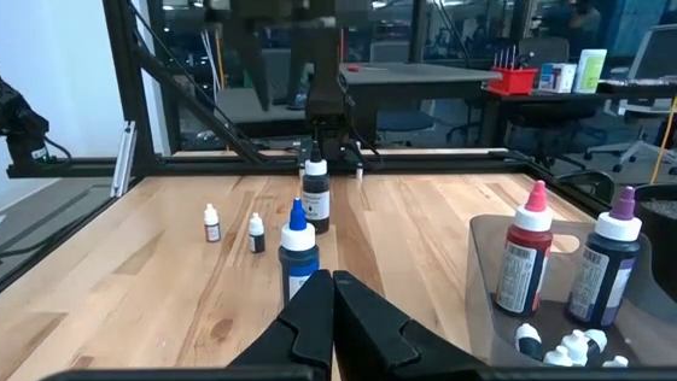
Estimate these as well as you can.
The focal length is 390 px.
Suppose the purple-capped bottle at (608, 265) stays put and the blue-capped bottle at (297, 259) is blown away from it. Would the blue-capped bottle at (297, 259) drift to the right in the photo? no
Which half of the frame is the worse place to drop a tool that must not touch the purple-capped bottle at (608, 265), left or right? right
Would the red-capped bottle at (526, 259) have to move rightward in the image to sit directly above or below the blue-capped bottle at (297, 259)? no
